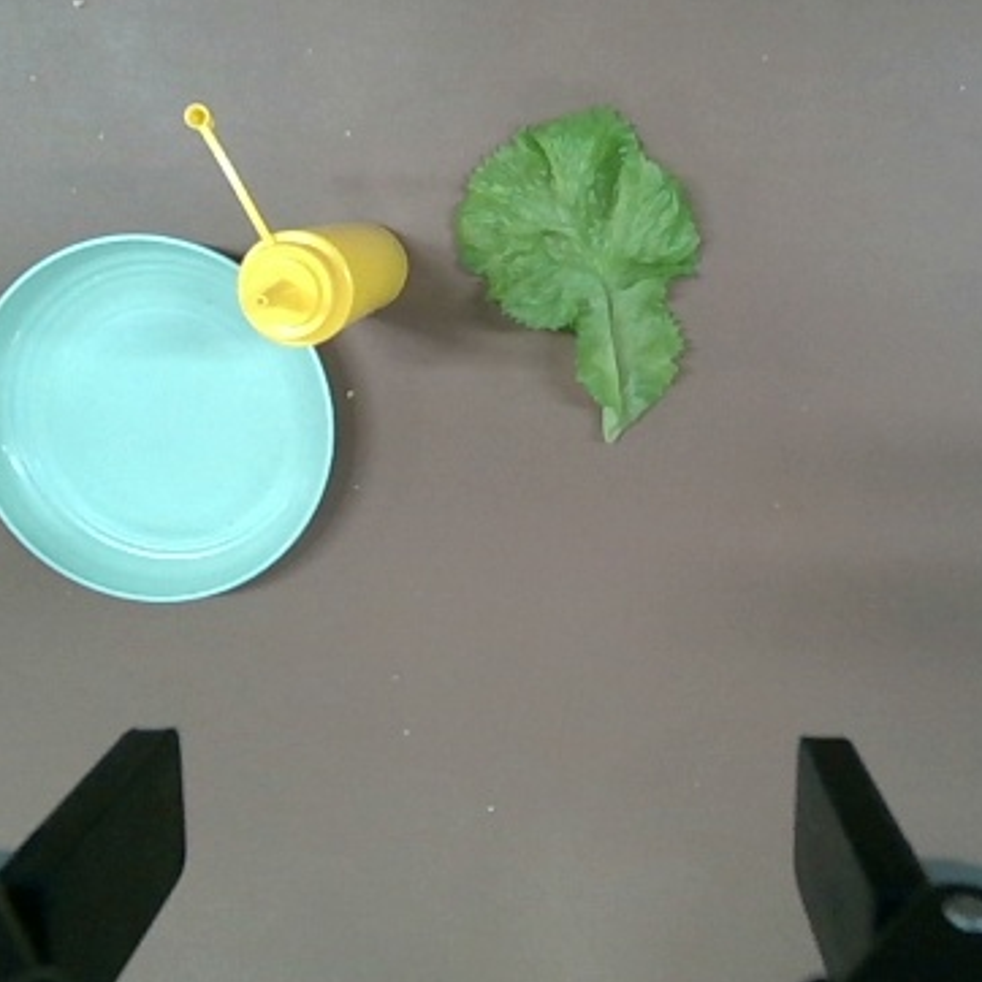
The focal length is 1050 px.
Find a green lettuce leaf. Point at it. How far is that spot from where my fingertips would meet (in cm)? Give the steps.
Where the fingertips would meet: pixel (499, 760), depth ≈ 16.4 cm
Green lettuce leaf: pixel (576, 226), depth ≈ 54.3 cm
Forward = object depth - fingertip depth = 54.3 - 16.4 = 37.9 cm
Right of the fingertips ≈ 1.5 cm
Down from the fingertips ≈ -13.8 cm
Straight-line distance = sqrt(forward^2 + right^2 + down^2) = sqrt(37.9^2 + 1.5^2 + (-13.8)^2) = 40.4 cm
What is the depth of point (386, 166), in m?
0.553
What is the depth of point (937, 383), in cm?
56.3
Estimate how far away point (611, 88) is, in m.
0.544
